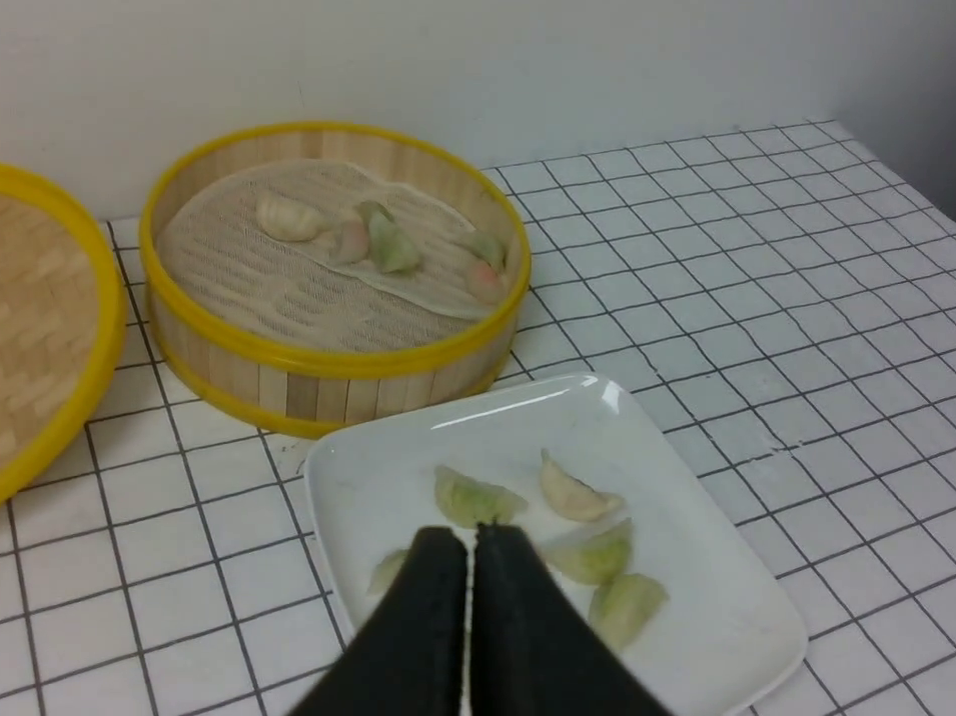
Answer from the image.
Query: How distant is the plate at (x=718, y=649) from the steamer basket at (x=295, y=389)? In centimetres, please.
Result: 27.9 centimetres
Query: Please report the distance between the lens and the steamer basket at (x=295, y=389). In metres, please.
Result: 0.532 metres
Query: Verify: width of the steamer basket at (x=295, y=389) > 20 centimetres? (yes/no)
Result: Yes
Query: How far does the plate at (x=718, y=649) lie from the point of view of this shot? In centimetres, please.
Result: 49.7 centimetres
